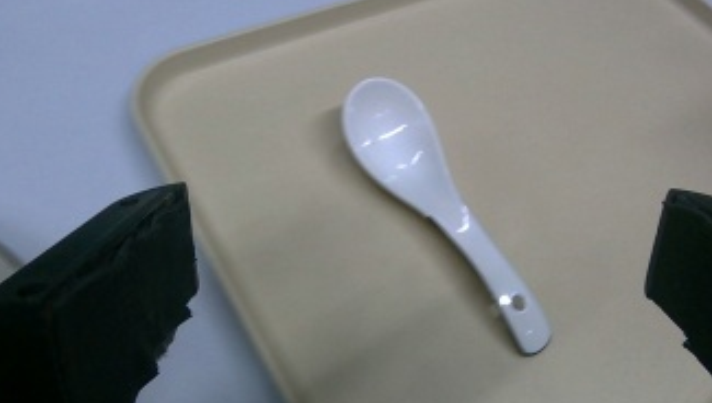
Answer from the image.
(1) How far do you reckon pixel (338, 252) is from pixel (415, 132) (centimetres)? Roughly is fine.
Solution: 7
(2) I want to know how far the tray at (614, 90) is from the spoon at (439, 200). Answer in centimetres. Roughly is fine.
Solution: 15
(3) Hey, which is nearer the camera, the tray at (614, 90) or the spoon at (439, 200)?
Solution: spoon
(4) Work out which of pixel (564, 106) and pixel (548, 281) is closer to the camera.
Solution: pixel (548, 281)
(5) Tell me if pixel (415, 132) is beyond 10 centimeters from the camera. (Y/N)
Solution: Y
(6) Say the depth of pixel (347, 224). Answer in centimetres. Roughly is fine.
Solution: 21
(7) How far into the scene is pixel (331, 294), counting from the camera (centimetres)? Roughly is fine.
Solution: 19
